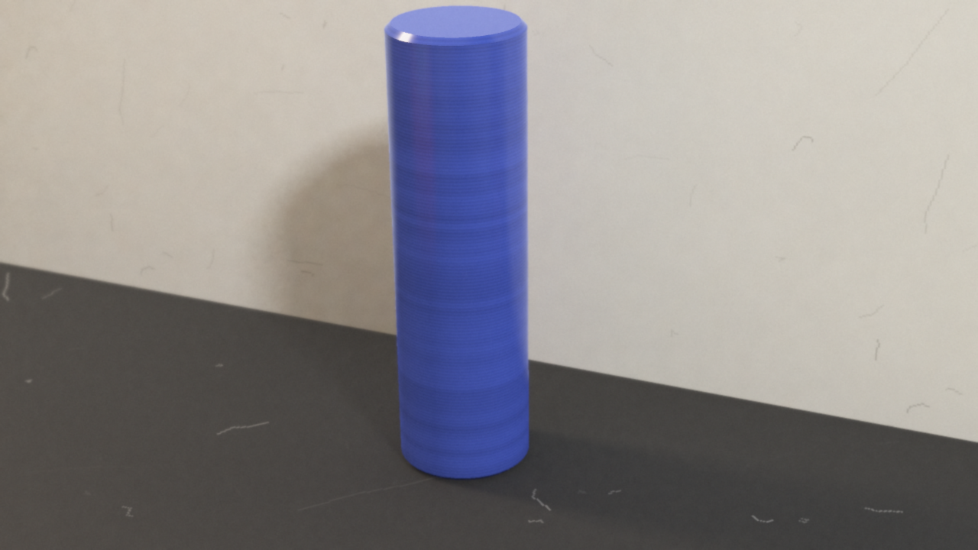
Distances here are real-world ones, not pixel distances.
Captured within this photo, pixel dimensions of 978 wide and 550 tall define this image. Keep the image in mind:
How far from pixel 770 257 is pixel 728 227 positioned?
0.035 feet

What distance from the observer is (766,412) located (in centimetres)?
31.7

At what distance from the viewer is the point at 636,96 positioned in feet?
1.005

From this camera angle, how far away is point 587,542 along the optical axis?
10.75 inches

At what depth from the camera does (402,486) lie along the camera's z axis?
291 millimetres

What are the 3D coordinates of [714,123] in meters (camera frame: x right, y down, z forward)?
(0.045, -0.030, 0.302)

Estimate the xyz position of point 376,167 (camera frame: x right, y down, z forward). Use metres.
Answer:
(-0.025, -0.024, 0.338)

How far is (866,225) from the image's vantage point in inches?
11.68

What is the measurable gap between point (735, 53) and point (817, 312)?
0.183ft

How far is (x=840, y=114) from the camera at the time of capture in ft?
0.953

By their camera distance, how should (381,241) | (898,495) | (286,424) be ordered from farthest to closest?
1. (381,241)
2. (286,424)
3. (898,495)

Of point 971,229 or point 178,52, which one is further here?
point 178,52

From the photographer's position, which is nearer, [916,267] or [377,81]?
[916,267]

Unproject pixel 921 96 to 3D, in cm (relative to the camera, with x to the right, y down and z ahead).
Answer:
(8.1, -3.4, 28.3)

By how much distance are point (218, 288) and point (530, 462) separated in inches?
4.27

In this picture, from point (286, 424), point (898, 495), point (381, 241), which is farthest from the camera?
point (381, 241)

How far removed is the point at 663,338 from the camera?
1.066ft

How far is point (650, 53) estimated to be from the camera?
30.2 centimetres

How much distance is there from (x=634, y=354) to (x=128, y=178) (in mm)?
133

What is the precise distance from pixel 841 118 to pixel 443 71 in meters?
0.082

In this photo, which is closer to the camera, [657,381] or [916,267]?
[916,267]

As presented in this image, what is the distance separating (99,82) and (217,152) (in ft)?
0.114

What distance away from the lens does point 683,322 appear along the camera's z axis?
321 mm
